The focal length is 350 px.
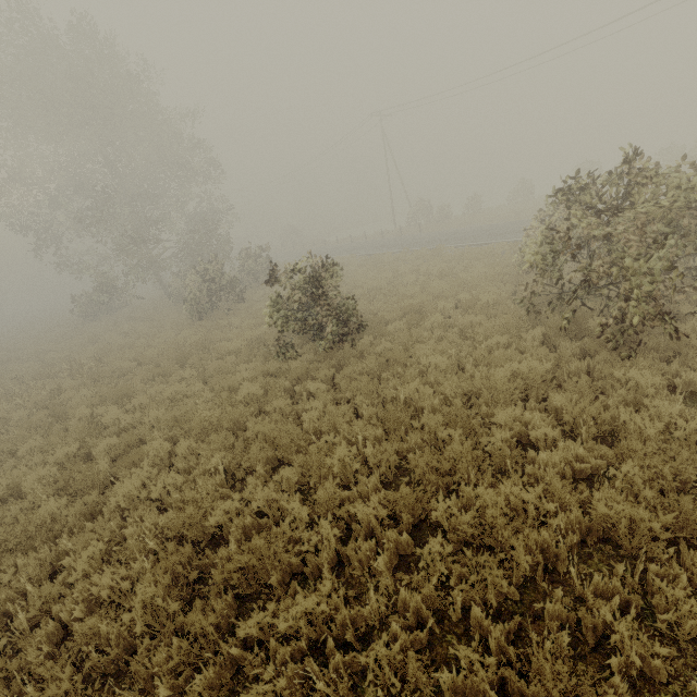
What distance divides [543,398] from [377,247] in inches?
963

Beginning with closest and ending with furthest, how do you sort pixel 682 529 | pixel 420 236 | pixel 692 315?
pixel 682 529, pixel 692 315, pixel 420 236

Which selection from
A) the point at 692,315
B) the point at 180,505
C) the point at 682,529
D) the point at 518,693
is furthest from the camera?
the point at 692,315

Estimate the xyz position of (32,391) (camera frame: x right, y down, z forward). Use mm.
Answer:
(-11383, 1548, 12539)

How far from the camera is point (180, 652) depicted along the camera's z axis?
3.64 metres

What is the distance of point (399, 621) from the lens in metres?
3.38

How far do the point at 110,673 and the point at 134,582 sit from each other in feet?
3.14

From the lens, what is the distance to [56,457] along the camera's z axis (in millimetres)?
7570

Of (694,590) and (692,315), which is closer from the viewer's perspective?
(694,590)

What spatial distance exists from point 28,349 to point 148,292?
1949cm

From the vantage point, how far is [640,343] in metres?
6.60

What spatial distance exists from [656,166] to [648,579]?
751 centimetres

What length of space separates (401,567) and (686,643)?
8.28 feet

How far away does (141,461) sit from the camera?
7.06 meters

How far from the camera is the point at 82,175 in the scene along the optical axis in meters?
26.2

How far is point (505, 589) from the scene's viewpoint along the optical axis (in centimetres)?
319

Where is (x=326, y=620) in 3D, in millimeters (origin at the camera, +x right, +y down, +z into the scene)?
(-231, 2814, 3609)

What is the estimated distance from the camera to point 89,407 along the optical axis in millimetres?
10117

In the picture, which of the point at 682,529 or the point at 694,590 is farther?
the point at 682,529

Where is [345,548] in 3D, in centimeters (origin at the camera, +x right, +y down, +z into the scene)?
(-3, 243, 425)

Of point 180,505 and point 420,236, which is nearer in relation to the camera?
point 180,505
